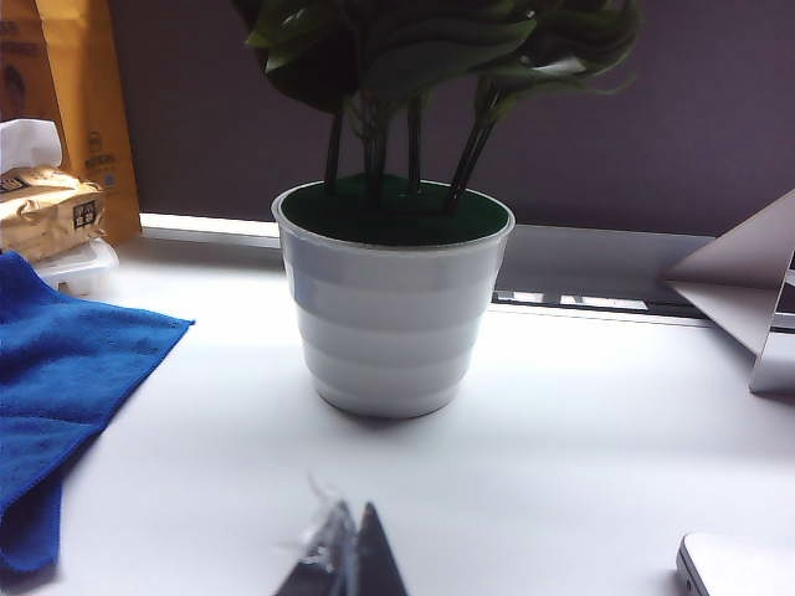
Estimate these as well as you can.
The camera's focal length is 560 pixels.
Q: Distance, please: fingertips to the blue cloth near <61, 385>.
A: 37.0 cm.
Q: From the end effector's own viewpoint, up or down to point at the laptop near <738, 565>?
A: Down.
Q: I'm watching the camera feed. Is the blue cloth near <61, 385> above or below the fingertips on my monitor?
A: Above.
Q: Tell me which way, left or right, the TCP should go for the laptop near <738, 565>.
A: Right.
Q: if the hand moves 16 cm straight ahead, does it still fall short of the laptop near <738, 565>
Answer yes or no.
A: No.
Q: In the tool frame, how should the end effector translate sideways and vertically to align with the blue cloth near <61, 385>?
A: 22.9 cm to the left, 15.9 cm down.
